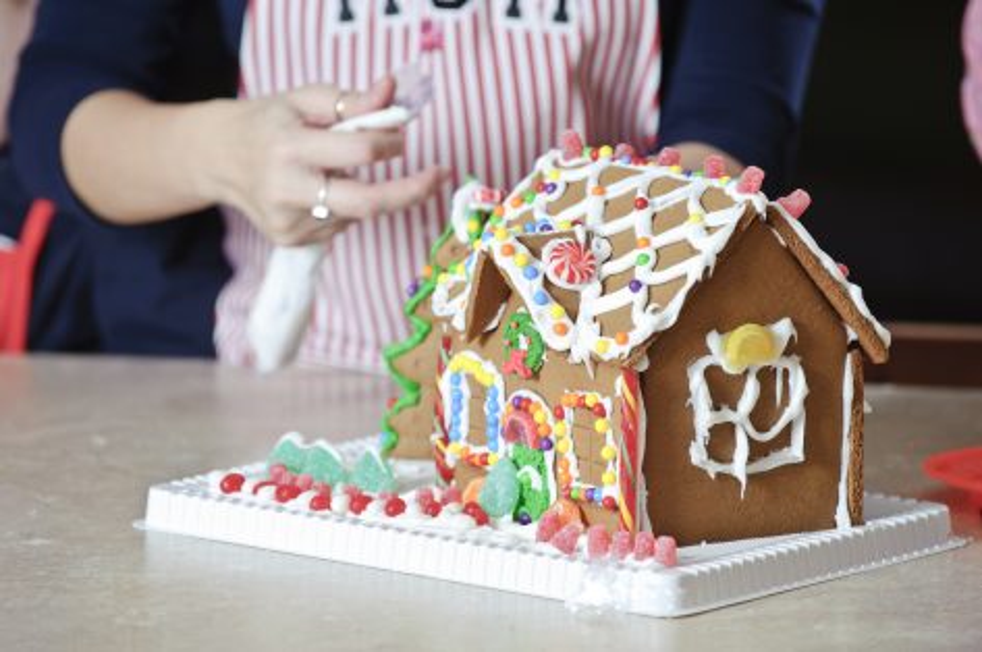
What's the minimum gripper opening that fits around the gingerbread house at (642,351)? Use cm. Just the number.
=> 14.8
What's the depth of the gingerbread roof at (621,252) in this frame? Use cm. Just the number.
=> 117.5
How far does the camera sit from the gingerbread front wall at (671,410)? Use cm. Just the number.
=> 115.9
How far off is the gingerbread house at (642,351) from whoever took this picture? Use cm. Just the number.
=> 113.7
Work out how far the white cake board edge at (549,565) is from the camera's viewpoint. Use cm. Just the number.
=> 112.7
